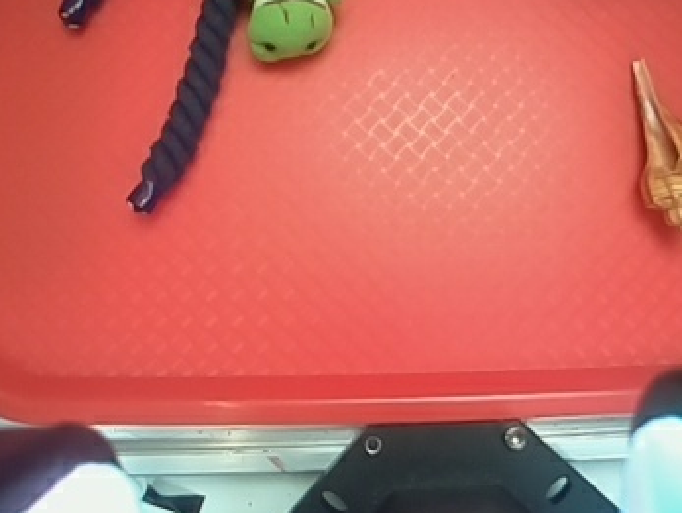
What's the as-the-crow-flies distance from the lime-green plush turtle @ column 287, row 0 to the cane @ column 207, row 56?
Just about 4.6 centimeters.
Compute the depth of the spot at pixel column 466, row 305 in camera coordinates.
29.5 centimeters from the camera.
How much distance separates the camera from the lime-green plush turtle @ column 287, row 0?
28.7 centimeters or so.
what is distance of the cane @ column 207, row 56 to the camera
It's about 30.1 centimeters away.
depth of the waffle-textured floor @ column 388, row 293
Depth: 29.8 centimeters.
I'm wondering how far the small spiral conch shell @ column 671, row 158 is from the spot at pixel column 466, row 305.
approx 11.4 centimeters
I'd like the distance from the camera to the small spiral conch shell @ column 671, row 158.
Its depth is about 27.8 centimeters.
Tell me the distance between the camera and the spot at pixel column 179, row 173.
It's roughly 30.1 centimeters from the lens.
